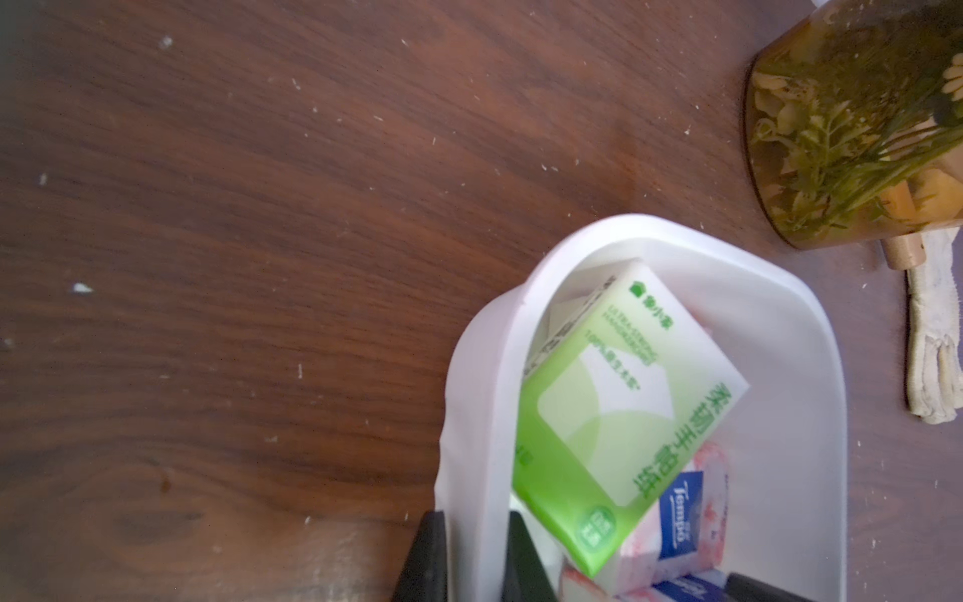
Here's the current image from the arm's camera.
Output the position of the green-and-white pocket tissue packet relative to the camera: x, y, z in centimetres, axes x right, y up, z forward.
4.2, -1.6, 9.6
